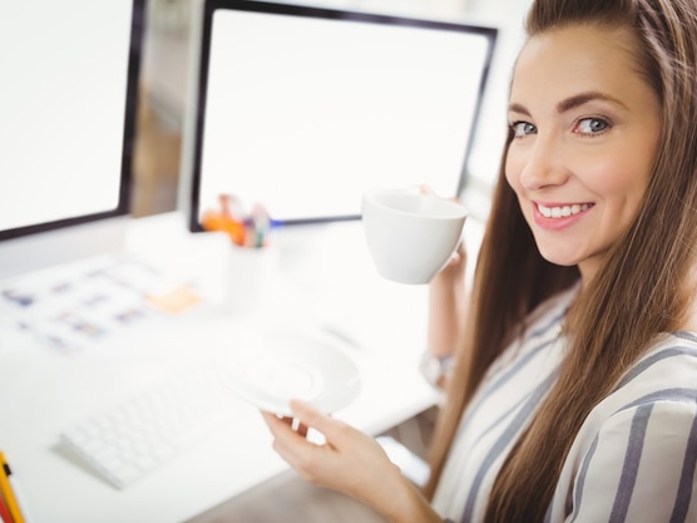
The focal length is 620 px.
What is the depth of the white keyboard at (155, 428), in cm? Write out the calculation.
Edges: (84, 464), (217, 385)
Physical span ≈ 17.1 cm
Span in pixels = √((217 - 84)² + (464 - 385)²) = 155 px
Distance = focal length × physical span / span in pixels = 620 × 17.1 / 155 = 68.4 cm
